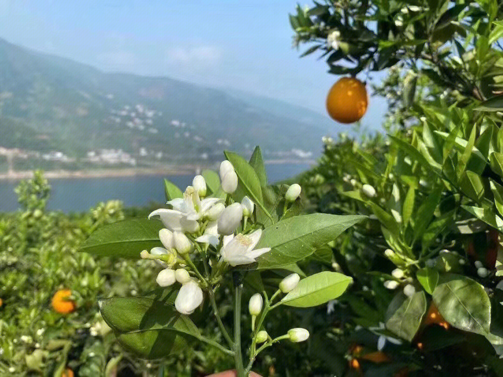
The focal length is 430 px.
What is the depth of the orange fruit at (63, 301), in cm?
107.6
